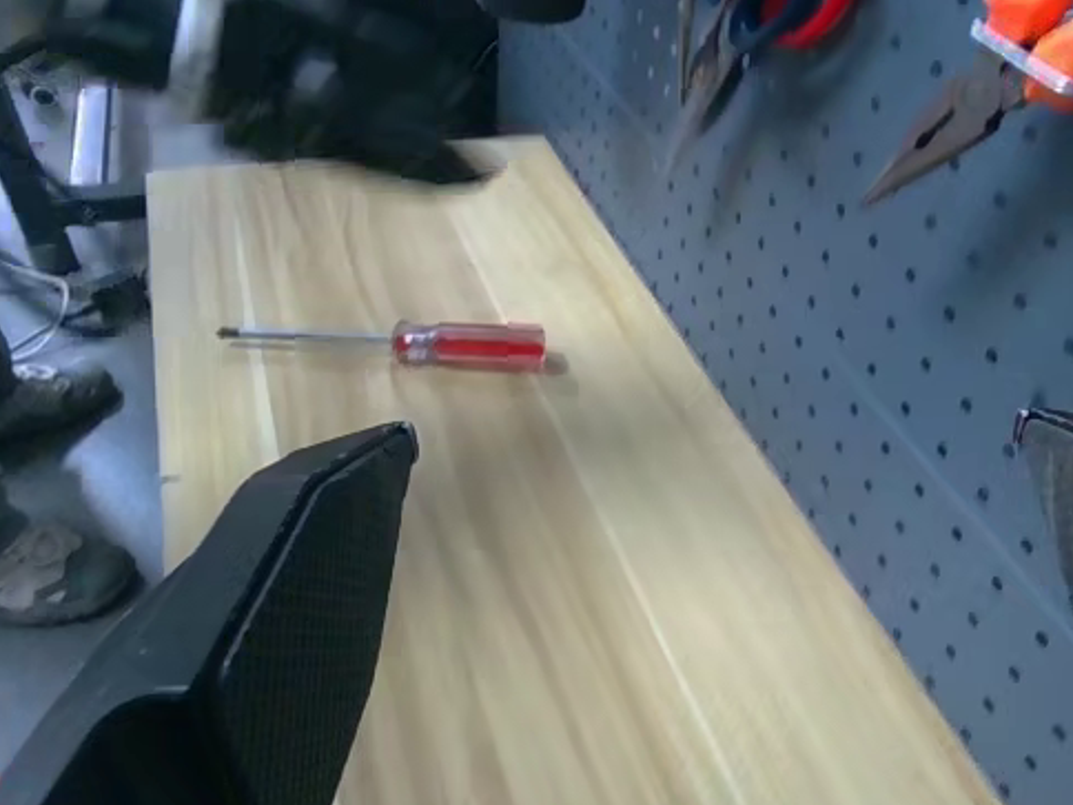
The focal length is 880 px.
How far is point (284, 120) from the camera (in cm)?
31.5
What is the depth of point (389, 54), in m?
0.320
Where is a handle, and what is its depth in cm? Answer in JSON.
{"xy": [754, 29], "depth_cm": 35.4}
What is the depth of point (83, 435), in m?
1.124
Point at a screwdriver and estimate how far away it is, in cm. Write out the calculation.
Position in the image: (513, 349)
Endpoints: (218, 337), (543, 348)
Apparent size = √((543 − 218)² + (348 − 337)²) = 325 px
True size ≈ 17.7 cm
Distance from the camera = focal length × true size / apparent size = 880 × 17.7 / 325 = 47.9 cm
